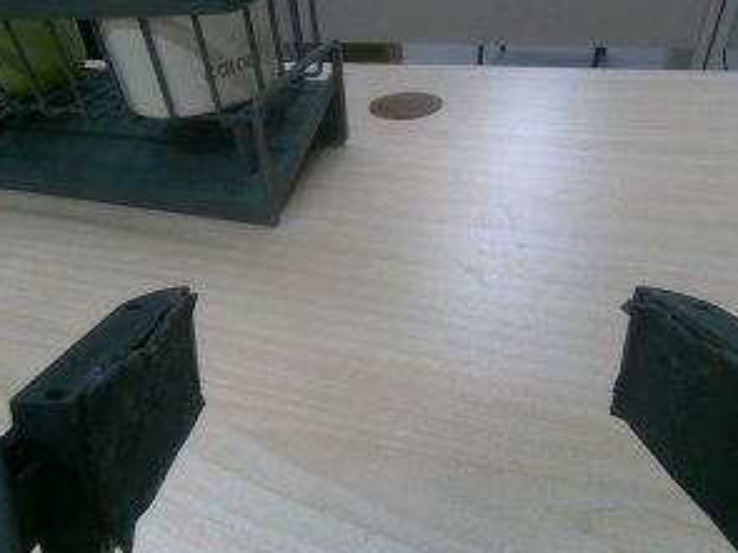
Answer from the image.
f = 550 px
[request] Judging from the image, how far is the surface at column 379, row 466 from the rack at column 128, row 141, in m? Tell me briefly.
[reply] Close to 0.236 m.
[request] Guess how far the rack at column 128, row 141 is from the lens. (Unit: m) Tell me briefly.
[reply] It's about 0.299 m away.
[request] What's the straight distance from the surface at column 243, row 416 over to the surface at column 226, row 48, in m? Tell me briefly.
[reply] Looks like 0.159 m.
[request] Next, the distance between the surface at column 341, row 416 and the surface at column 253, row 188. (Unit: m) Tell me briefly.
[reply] Roughly 0.132 m.
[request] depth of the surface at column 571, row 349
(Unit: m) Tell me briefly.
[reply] Its depth is about 0.187 m.
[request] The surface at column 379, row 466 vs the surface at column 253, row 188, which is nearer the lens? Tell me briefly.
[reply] The surface at column 379, row 466 is the nearer one.
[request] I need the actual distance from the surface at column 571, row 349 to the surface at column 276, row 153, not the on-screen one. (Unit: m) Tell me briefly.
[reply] Approximately 0.164 m.
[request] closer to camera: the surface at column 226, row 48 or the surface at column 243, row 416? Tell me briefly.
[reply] That's the surface at column 243, row 416.
